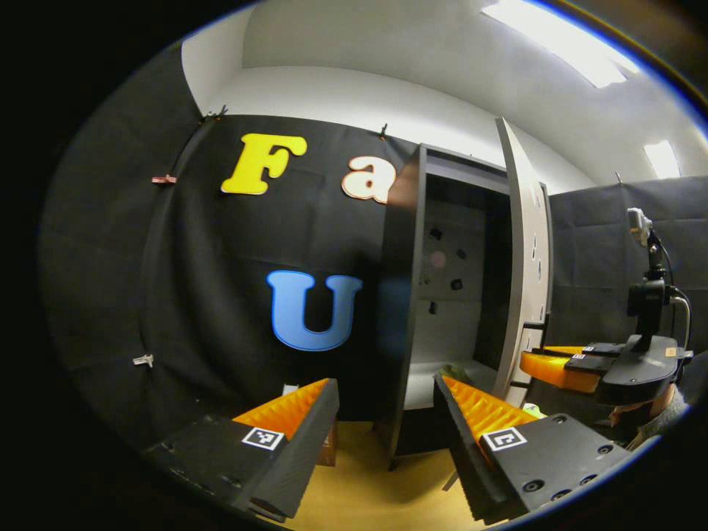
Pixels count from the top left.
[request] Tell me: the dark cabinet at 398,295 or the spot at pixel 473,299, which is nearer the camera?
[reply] dark cabinet at 398,295
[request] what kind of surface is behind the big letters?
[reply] a black fabric backdrop
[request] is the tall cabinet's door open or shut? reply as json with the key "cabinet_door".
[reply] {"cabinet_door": "open"}
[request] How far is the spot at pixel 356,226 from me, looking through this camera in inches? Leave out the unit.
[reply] 33.5
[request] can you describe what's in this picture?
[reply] a wide fisheye view past a gripper with orange fingers shows a tall cabinet with its door open, next to a black curtain with a yellow f, a pale letter a and a blue u on it.
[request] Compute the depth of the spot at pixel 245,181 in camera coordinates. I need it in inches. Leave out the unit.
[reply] 29.7
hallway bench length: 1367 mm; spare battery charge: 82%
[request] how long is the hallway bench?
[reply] 1367 mm
